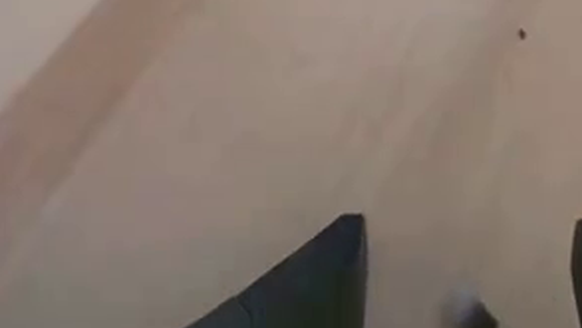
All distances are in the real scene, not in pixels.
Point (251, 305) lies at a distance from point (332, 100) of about 5.3 centimetres.
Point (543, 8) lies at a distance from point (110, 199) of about 9.2 centimetres.
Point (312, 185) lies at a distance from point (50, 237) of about 4.0 centimetres.
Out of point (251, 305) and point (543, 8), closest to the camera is point (251, 305).
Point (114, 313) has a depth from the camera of 10.1 centimetres.
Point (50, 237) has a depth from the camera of 10.4 centimetres.
